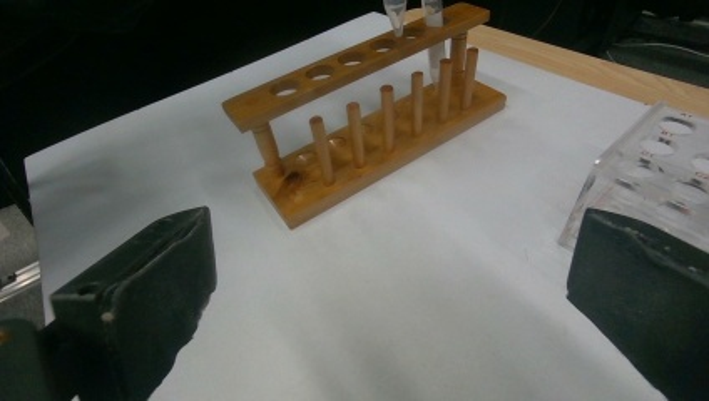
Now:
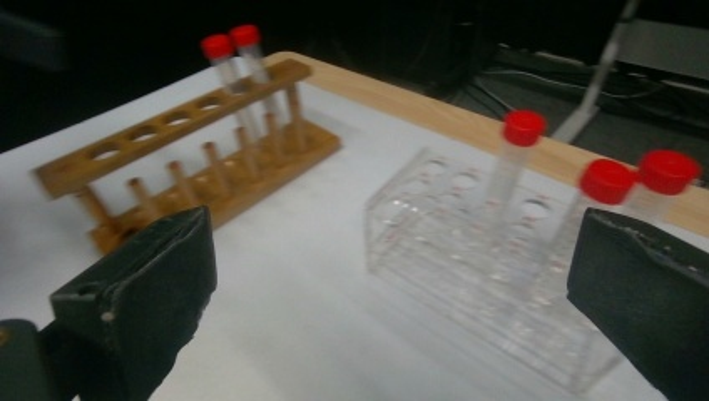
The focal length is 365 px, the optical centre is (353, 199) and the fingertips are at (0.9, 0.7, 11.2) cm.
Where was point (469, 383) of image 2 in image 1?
out of view
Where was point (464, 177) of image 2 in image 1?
out of view
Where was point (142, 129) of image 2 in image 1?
[319, 68]
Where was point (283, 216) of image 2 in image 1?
[449, 174]
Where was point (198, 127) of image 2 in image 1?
[369, 72]
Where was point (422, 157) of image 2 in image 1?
[657, 113]
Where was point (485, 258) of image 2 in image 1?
out of view
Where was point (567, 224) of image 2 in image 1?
out of view
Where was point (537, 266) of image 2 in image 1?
out of view
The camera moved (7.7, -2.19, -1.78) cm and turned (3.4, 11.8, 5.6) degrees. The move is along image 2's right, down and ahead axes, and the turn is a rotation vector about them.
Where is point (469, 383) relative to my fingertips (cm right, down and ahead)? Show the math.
In image 1: out of view, so can't triangulate
Estimated depth ~ 22.1 cm
Right of the camera = (x - centre x) * depth / focal length = (469 - 353) * 22.1 / 365 = 7.0 cm
Down from the camera = (y - centre y) * depth / focal length = (383 - 199) * 22.1 / 365 = 11.1 cm
From the fingertips = (right, down, depth) - fingertips = (7.0, 11.1, 22.1) - (0.9, 0.7, 11.2) = (6.1, 10.4, 10.9) cm
Between the fingers? no
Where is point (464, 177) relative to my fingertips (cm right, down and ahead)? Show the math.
In image 1: out of view, so can't triangulate
Estimated depth ~ 25.6 cm
Right of the camera = (x - centre x) * depth / focal length = (464 - 353) * 25.6 / 365 = 7.8 cm
Down from the camera = (y - centre y) * depth / focal length = (177 - 199) * 25.6 / 365 = -1.5 cm
From the fingertips = (right, down, depth) - fingertips = (7.8, -1.5, 25.6) - (0.9, 0.7, 11.2) = (6.9, -2.2, 14.4) cm
Between the fingers? no
